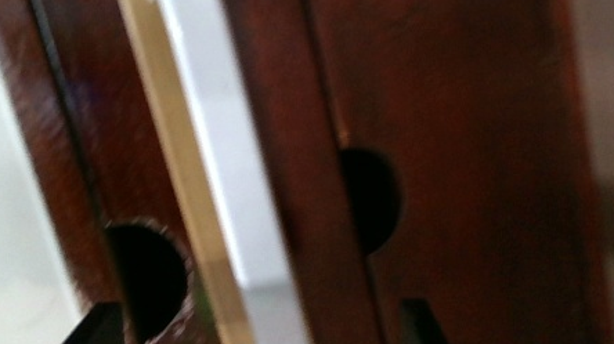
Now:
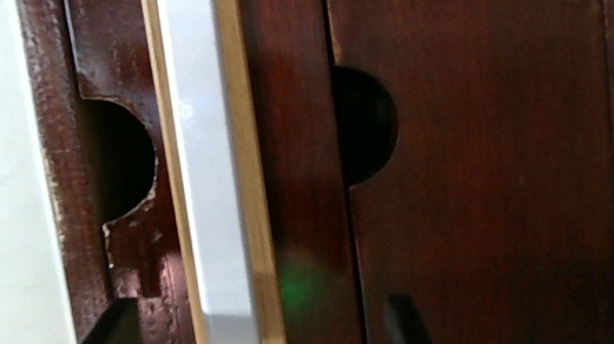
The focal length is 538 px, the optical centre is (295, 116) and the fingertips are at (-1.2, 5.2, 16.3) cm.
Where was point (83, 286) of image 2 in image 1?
out of view
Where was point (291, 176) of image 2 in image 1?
[314, 257]
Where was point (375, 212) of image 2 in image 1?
[390, 273]
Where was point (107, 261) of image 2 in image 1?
out of view
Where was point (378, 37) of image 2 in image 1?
[376, 116]
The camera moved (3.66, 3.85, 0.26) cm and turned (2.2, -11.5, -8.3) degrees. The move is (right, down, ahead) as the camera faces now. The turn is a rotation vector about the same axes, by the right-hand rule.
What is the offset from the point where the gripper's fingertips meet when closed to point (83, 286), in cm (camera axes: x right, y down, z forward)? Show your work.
In image 1: out of view, so can't triangulate
Depth ≈ 17.3 cm
Right of the camera = (x - centre x) · depth / focal length = (83 - 295) · 17.3 / 538 = -6.8 cm
Down from the camera = (y - centre y) · depth / focal length = (286 - 116) · 17.3 / 538 = 5.5 cm
From the fingertips = (right, down, depth) - fingertips = (-6.8, 5.5, 17.3) - (-1.2, 5.2, 16.3) = (-5.6, 0.3, 1.0) cm
Between the fingers? no
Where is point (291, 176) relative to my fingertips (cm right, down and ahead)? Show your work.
In image 1: (314, 257)
Lens distortion: small
Corrected for the turn = (314, 257) rotated by (-2.2, 11.5, 8.3) degrees = (402, 292)
Parallax in y = 292 - 176 = 116 px
Pixels from centre = 292 - 116 = 176 px
Depth = (focal length · move down - pixels from centre · move ahead) / parallax = (538 · 3.85 - 176 · 0.26) / 116 = (2071.3 - 45.76) / 116 = 2025.54 / 116 = 17.5 cm
Right of the camera = (x - centre x) · depth / focal length = (291 - 295) · 17.5 / 538 = -0.1 cm
Down from the camera = (y - centre y) · depth / focal length = (176 - 116) · 17.5 / 538 = 2.0 cm
From the fingertips = (right, down, depth) - fingertips = (-0.1, 2.0, 17.5) - (-1.2, 5.2, 16.3) = (1.1, -3.2, 1.2) cm
Between the fingers? no
